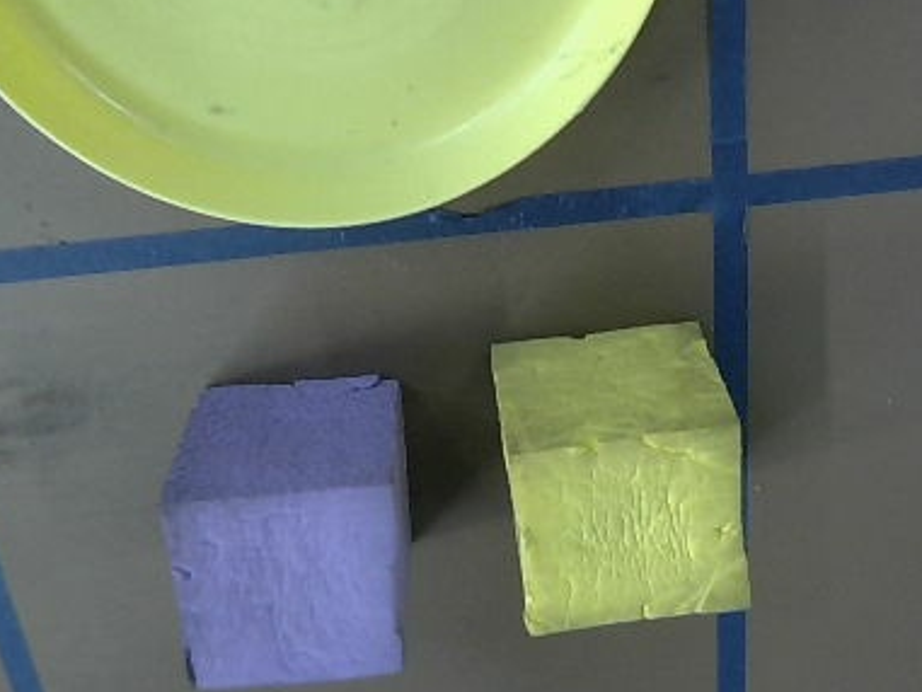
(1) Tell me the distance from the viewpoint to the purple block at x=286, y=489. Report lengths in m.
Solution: about 0.281 m
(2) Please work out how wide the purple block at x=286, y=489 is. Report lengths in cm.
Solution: about 6.1 cm
